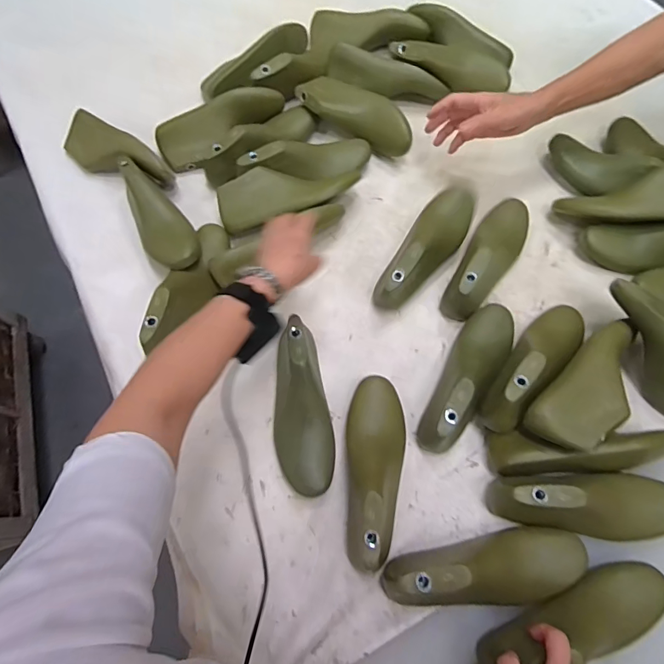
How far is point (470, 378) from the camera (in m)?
0.526
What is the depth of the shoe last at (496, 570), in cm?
47.3
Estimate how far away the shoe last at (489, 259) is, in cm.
64.3
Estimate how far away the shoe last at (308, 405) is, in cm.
55.5
